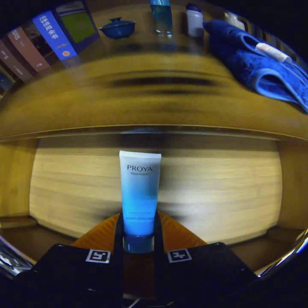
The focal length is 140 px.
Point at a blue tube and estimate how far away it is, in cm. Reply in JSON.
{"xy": [139, 196], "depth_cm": 10.4}
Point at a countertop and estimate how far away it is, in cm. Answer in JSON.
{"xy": [128, 102], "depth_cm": 10.0}
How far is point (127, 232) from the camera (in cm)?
11.5
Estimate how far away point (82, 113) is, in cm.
10.3
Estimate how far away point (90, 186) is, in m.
0.20
